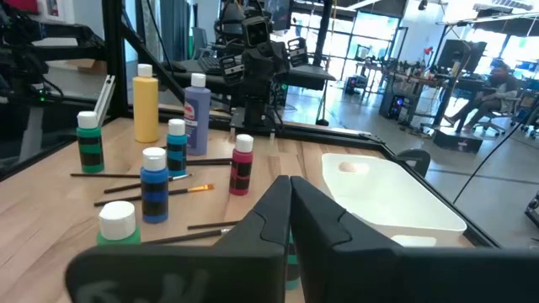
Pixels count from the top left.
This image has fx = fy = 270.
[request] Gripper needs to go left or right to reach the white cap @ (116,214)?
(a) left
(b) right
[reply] (a)
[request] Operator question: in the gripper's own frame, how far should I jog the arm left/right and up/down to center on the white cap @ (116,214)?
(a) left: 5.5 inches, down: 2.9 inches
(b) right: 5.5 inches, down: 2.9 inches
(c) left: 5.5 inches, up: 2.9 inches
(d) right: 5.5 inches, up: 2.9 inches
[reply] (a)
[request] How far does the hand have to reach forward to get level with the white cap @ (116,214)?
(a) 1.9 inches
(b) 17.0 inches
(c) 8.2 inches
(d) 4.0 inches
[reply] (d)
